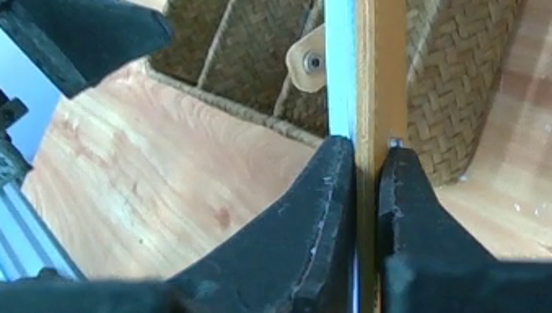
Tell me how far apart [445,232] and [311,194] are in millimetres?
27

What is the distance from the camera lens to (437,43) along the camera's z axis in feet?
1.013

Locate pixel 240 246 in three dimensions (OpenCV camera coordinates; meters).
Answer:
(-0.004, 0.011, 0.095)

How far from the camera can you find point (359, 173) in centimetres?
12.6

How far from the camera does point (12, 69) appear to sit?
0.781 metres

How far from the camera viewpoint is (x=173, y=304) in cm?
4.1

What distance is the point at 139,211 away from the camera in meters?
0.594

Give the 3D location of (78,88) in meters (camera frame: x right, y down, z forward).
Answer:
(-0.087, -0.032, 0.335)

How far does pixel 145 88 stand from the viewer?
0.636m

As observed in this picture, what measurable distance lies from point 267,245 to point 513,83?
275mm

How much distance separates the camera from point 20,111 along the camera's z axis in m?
0.340

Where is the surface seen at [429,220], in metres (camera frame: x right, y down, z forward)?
(0.022, 0.009, 0.099)

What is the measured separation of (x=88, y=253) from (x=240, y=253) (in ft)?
1.872

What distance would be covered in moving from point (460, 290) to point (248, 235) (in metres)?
0.067

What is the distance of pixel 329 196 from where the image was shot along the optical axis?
0.113m

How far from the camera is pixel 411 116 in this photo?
12.33 inches

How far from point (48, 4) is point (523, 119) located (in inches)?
8.74

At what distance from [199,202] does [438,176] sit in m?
0.230
